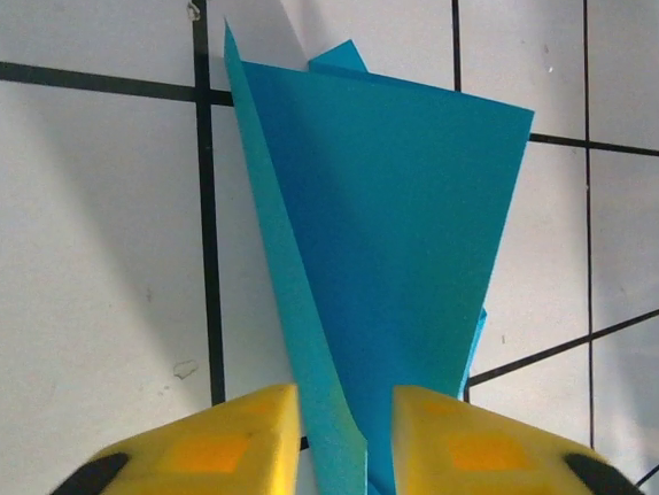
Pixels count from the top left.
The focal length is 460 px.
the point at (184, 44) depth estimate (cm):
11.4
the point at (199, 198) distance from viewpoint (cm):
11.7
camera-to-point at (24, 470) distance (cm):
9.8
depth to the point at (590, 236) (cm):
23.3
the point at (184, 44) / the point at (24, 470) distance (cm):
10.4
